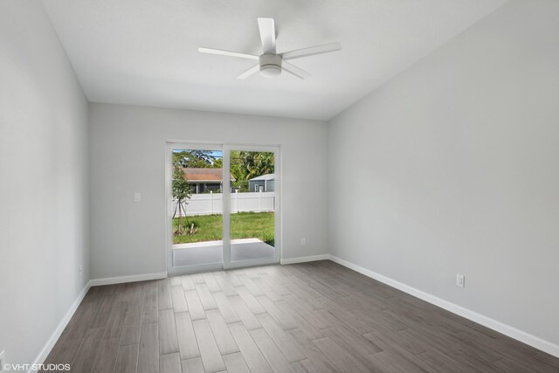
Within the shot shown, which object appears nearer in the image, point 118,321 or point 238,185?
point 118,321

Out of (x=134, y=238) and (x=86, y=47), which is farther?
(x=134, y=238)

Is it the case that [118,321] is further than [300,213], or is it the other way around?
[300,213]

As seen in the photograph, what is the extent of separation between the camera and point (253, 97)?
4262 mm

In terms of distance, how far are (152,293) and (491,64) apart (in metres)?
4.49

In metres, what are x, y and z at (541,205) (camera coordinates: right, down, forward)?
(2.17, 0.16, 2.47)

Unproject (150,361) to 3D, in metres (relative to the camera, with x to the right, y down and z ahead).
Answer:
(-0.99, 1.34, 2.30)

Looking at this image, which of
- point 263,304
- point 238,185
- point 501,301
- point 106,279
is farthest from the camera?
point 238,185

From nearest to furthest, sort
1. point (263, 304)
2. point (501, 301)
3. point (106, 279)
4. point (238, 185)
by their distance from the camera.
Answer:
1. point (501, 301)
2. point (263, 304)
3. point (106, 279)
4. point (238, 185)

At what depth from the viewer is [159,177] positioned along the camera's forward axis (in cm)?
435

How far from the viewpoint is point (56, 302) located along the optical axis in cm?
260

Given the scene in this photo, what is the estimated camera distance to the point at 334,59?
344 cm

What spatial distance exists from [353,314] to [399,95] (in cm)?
272

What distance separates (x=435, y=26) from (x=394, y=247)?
2.60 m

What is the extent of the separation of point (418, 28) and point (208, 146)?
10.5 feet

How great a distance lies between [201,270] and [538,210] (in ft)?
13.7

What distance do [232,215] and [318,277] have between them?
166cm

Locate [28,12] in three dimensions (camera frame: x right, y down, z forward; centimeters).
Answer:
(-171, -119, 204)

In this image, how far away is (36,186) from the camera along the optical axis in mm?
2164

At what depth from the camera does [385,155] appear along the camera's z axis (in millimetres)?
4113

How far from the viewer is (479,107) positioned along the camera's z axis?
2.94m

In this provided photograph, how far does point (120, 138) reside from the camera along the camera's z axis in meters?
4.15

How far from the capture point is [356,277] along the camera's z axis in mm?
4352
